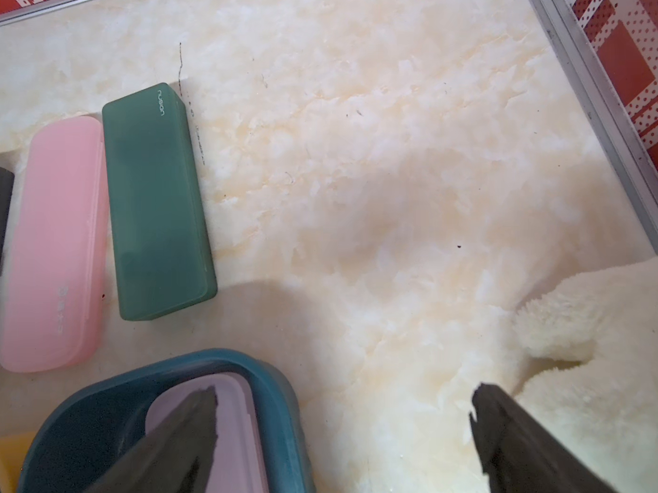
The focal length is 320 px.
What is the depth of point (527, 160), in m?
0.281
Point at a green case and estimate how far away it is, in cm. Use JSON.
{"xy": [163, 252], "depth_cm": 26.7}
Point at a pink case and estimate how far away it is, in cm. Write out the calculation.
Pixel: (52, 305)
Endpoints: (46, 369), (71, 118)
Apparent span = √((71 − 46)² + (369 − 118)²) = 252 px
True span ≈ 22.4 cm
Depth = focal length × true span / apparent span = 320 × 22.4 / 252 = 28.4 cm
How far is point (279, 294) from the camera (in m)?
0.270
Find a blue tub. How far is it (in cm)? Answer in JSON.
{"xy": [96, 425], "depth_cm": 22.4}
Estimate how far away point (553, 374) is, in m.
0.193
